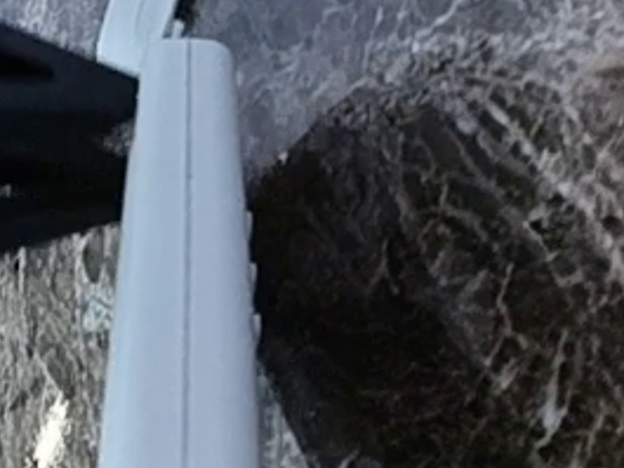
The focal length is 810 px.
Question: Compute the depth of point (448, 34) in camera coordinates.
Answer: 5 in

Question: Compute the depth of the remote control at pixel (184, 337) in camera coordinates.
Answer: 3 in

Question: Compute the depth of point (394, 243) in camera coordinates.
Answer: 5 in

Question: Compute the depth of point (97, 135) in camera coordinates.
Answer: 5 in

Question: Compute the depth of point (271, 377) in camera coordinates.
Answer: 6 in

Question: Compute the depth of point (17, 71) in camera coordinates.
Answer: 5 in

Question: Tell me how far it is between point (97, 135) and point (220, 266).
Answer: 2 in

